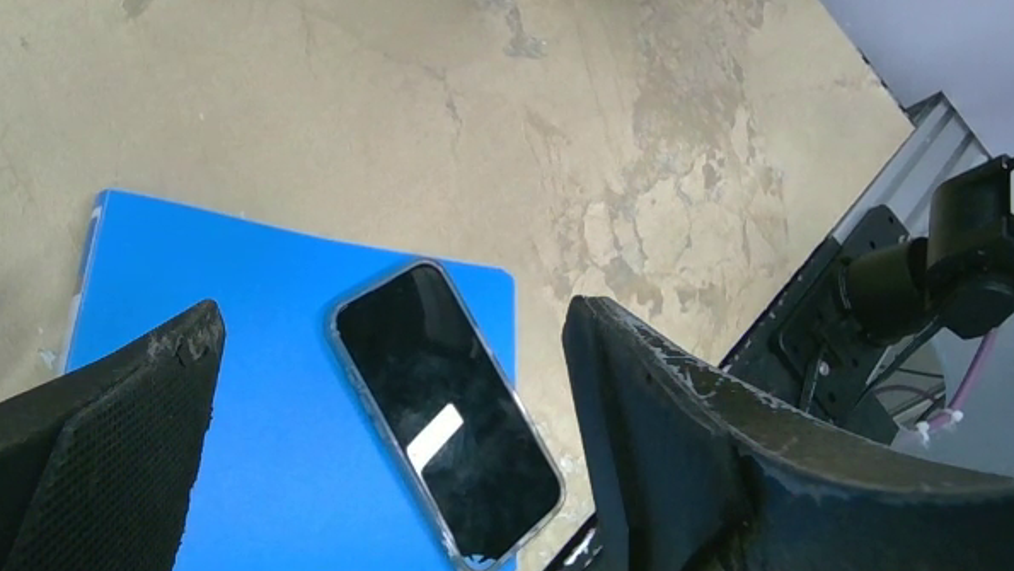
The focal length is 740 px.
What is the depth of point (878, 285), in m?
0.505
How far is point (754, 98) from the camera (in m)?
0.595
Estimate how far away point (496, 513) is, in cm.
36.4
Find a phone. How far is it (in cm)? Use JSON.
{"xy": [433, 389], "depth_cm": 37.3}
